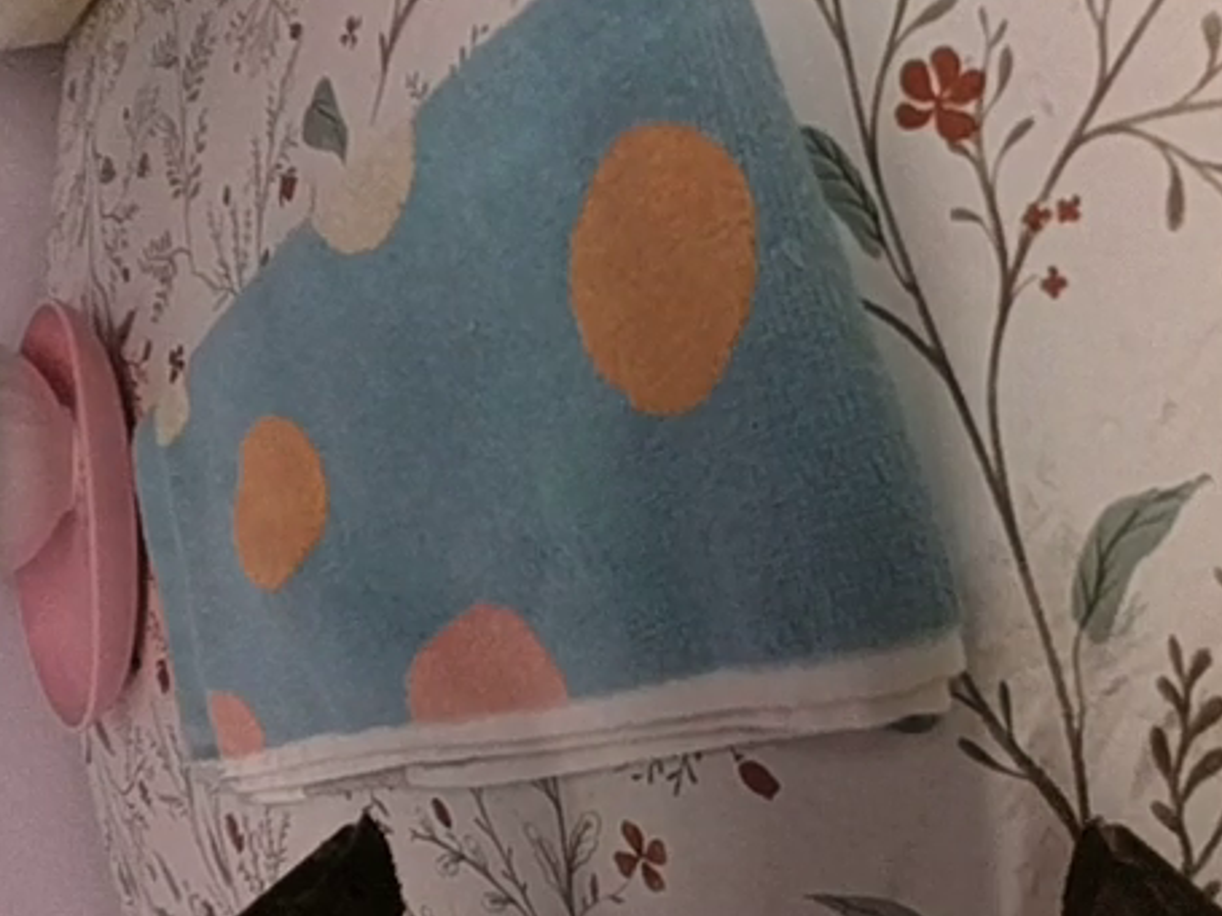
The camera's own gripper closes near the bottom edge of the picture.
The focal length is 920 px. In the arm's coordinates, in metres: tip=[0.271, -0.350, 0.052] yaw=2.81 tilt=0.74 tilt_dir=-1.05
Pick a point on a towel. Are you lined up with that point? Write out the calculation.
Towel: at (538, 484)
Spot straight below the gripper: (911, 759)
Error right in the image ≈ -0.064 m
Error up in the image ≈ 0.041 m
Image right, in the arm's axes = (cos(yaw), sin(yaw)) = (cos(2.81), sin(2.81)) = (-0.946, 0.326)
Image up, in the arm's axes = (-sin(yaw), cos(yaw)) = (-0.326, -0.946)
Move = error right · image right + error up · image up = -0.064 · (-0.946, 0.326) + 0.041 · (-0.326, -0.946) = (0.047, -0.060) m
New position = tip + move = (0.271, -0.350) + (0.047, -0.060) = (0.318, -0.410) m
Distance to move = √(0.047² + (-0.060)²) = 0.076 m
Lined up (within 0.02 m)? 0.076 ≥ 0.02, so no
